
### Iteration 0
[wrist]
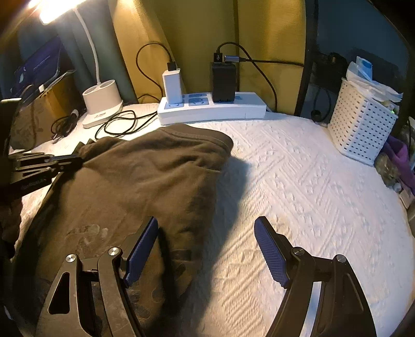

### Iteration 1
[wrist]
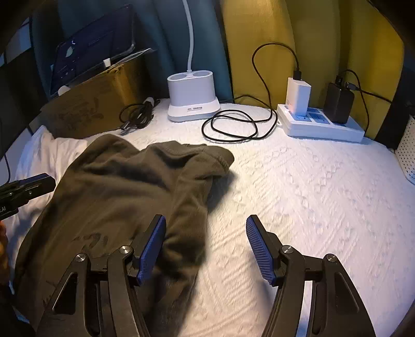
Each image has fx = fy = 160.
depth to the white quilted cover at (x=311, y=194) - 16 cm.
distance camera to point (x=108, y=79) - 21 cm.
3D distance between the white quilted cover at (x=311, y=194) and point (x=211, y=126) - 18 cm.
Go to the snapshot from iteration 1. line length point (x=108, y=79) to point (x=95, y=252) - 27 cm.
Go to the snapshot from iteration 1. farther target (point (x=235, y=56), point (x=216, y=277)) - Point (x=235, y=56).
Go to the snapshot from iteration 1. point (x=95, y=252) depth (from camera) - 12 cm.
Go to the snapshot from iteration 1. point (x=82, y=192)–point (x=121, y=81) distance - 21 cm.
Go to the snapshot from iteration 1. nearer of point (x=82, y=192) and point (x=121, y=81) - Point (x=82, y=192).
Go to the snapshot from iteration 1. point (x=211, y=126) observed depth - 26 cm.
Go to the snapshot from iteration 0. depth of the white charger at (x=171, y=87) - 24 cm.
